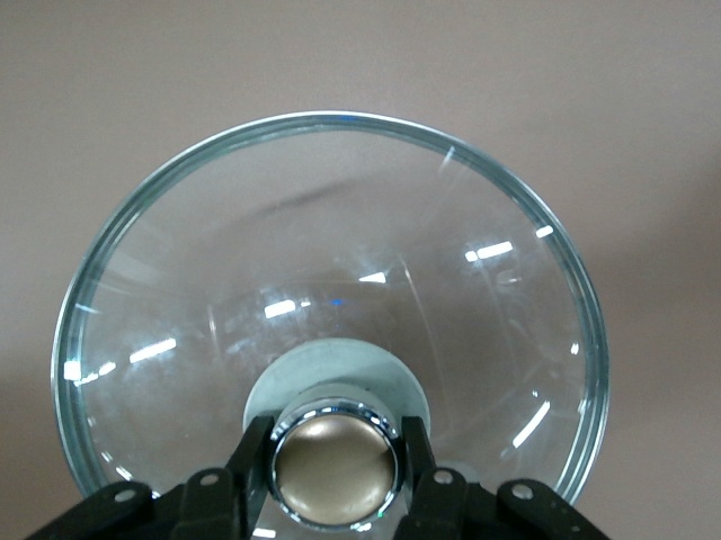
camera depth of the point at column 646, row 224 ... 12.5 in
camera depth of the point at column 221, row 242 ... 10.3 in
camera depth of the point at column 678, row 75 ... 12.0 in
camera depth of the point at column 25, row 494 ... 13.2 in
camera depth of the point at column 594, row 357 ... 7.5 in
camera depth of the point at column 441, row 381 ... 11.7 in
